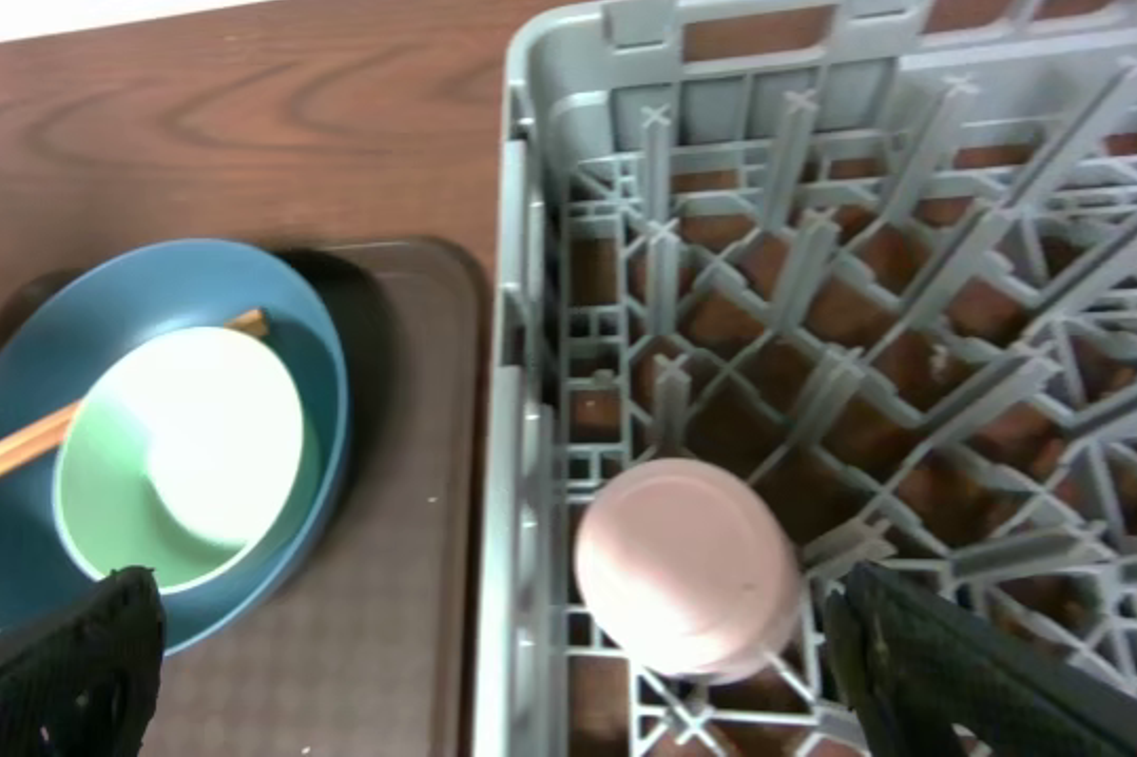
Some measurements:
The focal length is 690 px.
the pink cup breadth	6 cm.
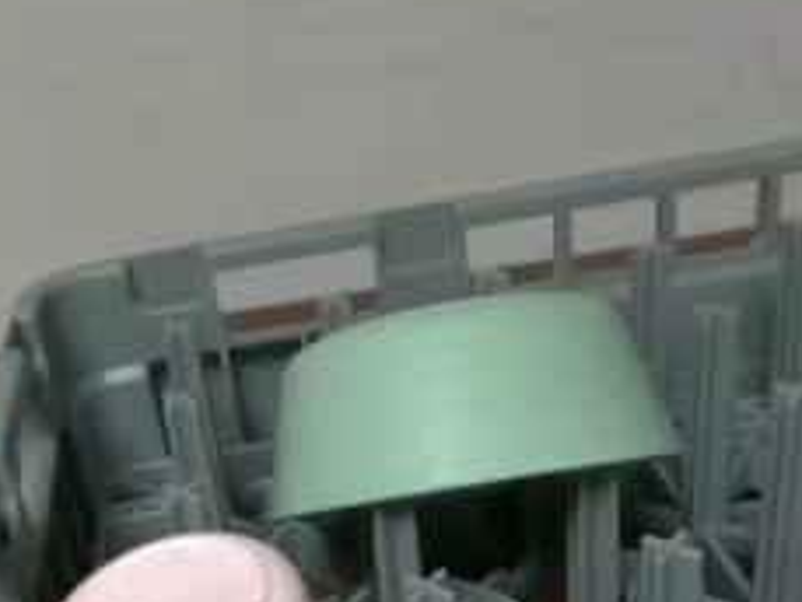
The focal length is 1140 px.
the mint-green bowl breadth	5 cm.
